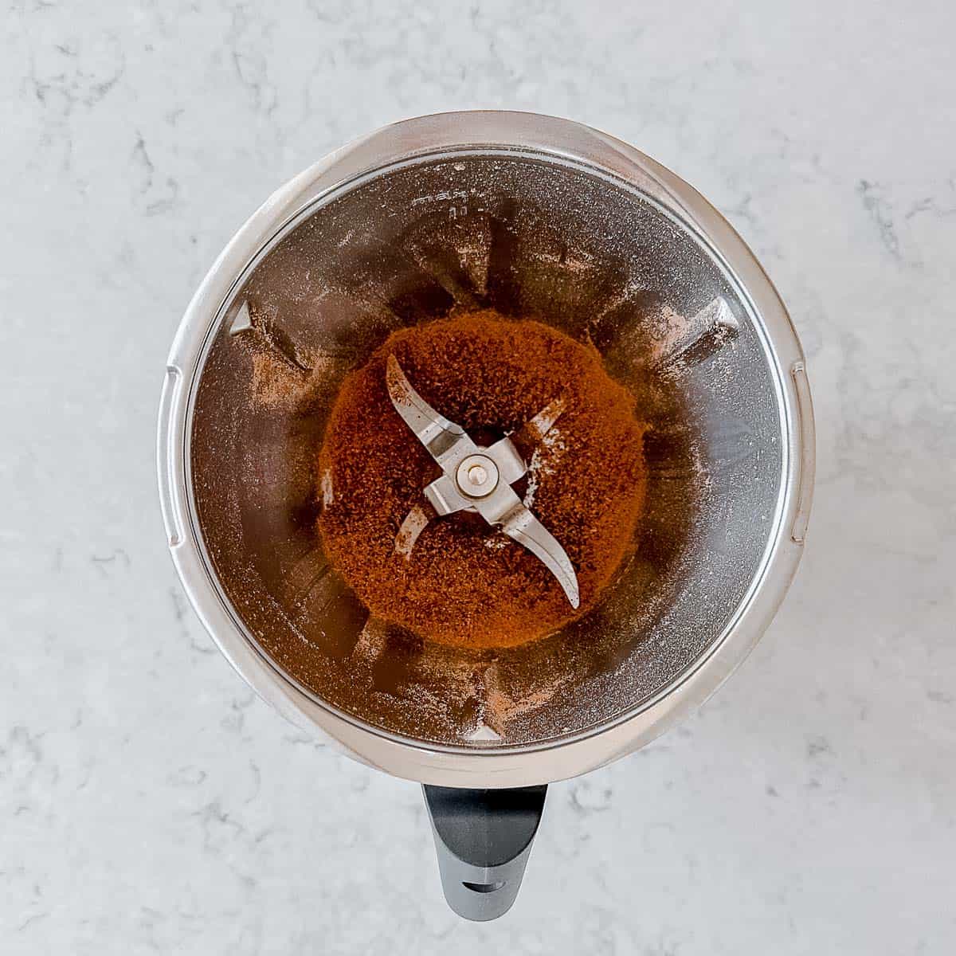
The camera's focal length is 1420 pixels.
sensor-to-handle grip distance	445 mm.
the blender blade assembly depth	494 mm.
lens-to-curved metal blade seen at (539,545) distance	494 mm.
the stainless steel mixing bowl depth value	485 mm.
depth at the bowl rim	437 mm.
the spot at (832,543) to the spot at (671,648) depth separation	73 mm.
